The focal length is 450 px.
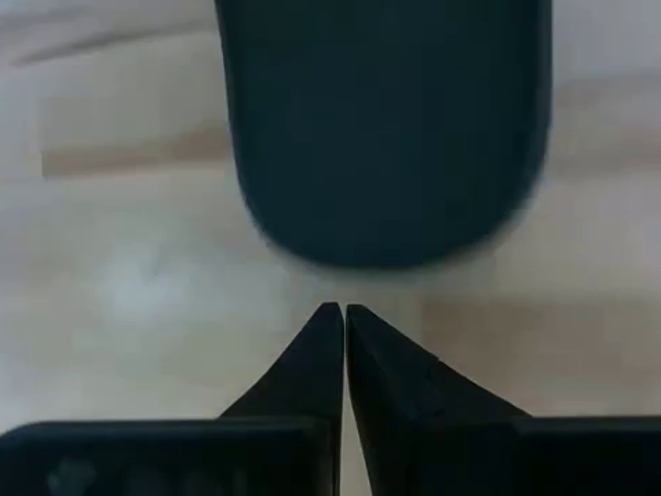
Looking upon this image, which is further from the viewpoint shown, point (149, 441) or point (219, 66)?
point (219, 66)

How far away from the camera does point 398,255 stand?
13.0 centimetres

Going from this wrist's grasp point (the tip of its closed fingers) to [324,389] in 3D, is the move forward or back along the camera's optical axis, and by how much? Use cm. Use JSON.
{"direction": "back", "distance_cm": 4.4}

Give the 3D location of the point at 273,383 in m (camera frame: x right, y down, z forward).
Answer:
(-0.009, 0.020, 0.067)

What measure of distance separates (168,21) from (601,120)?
0.438 ft

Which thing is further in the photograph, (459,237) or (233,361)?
(233,361)

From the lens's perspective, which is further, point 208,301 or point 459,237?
point 208,301

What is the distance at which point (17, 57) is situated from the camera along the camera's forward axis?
0.16 m

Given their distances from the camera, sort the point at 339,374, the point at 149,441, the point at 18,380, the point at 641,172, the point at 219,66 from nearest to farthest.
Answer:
the point at 149,441, the point at 339,374, the point at 641,172, the point at 219,66, the point at 18,380

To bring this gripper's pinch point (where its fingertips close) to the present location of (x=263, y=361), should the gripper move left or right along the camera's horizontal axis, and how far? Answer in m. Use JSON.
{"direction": "left", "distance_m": 0.027}

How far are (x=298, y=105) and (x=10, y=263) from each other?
130 millimetres

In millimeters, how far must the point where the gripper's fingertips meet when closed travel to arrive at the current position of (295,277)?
35

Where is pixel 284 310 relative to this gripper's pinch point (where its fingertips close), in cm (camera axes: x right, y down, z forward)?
(-2.0, 0.1, 3.1)

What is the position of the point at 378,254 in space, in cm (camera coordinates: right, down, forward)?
(1.4, 0.2, 13.1)

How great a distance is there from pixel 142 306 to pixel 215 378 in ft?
0.12

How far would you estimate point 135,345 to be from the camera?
155mm

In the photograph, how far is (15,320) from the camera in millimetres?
169

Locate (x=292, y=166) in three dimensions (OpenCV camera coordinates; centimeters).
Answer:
(-1.2, -2.5, 13.6)

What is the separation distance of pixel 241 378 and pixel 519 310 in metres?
0.09

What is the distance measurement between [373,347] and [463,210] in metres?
0.06

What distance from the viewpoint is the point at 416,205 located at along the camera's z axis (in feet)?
0.42

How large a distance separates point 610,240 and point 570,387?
0.132ft

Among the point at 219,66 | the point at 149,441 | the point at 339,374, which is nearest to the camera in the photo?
the point at 149,441

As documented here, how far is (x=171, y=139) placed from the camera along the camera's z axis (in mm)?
148

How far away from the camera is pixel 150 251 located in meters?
0.15

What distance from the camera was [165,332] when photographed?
0.15m

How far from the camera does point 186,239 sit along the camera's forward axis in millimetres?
148
